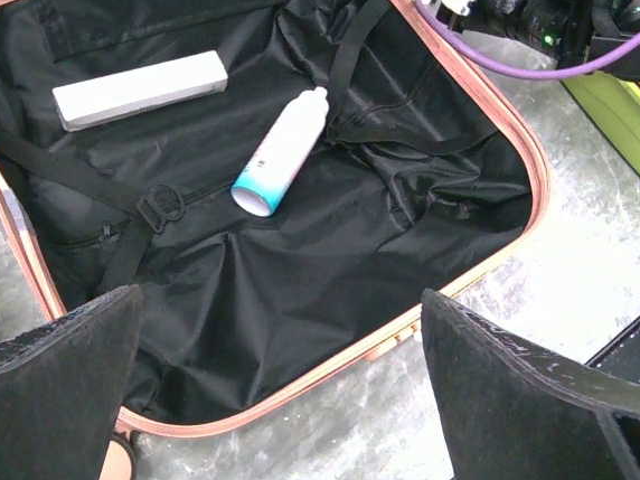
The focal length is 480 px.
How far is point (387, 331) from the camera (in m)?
0.329
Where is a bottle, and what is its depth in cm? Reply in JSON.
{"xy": [259, 189], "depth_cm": 43.2}
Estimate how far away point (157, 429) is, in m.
0.278
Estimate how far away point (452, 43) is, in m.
0.465
